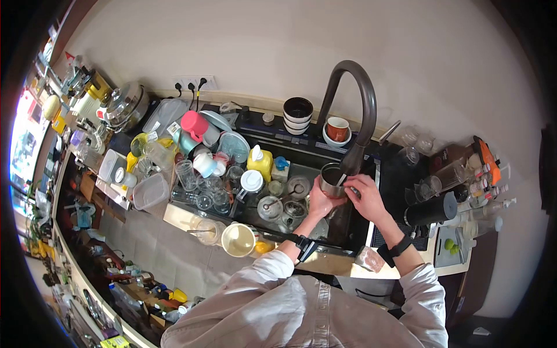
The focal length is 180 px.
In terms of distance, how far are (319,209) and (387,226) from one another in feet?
0.624

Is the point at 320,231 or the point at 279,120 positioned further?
the point at 320,231

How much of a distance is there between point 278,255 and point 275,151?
17.96 inches

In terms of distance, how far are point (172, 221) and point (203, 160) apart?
10.16 inches

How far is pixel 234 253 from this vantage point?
0.466 meters

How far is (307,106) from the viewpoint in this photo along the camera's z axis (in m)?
0.529

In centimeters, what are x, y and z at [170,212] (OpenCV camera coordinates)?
(-39.8, 15.2, 53.3)

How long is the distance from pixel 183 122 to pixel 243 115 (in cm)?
21.9

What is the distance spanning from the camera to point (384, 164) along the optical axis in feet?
2.073

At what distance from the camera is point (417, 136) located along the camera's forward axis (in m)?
0.504

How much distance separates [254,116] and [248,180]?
9.30 inches

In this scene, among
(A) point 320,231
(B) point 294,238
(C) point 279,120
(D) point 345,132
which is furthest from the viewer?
(A) point 320,231

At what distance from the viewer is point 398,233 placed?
33.8 cm

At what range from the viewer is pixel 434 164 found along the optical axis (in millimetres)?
563

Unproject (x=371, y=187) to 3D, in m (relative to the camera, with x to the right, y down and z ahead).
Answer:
(0.221, 0.044, 0.404)

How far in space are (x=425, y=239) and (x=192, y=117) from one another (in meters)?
0.972

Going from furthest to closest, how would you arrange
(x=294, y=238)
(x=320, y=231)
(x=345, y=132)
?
1. (x=320, y=231)
2. (x=345, y=132)
3. (x=294, y=238)

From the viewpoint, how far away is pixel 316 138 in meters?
0.622

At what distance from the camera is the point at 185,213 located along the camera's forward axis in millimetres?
529

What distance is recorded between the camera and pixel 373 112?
0.913 ft

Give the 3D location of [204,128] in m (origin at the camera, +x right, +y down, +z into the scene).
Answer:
(-0.271, -0.141, 0.567)

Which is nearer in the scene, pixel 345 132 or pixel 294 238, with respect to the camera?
pixel 294 238
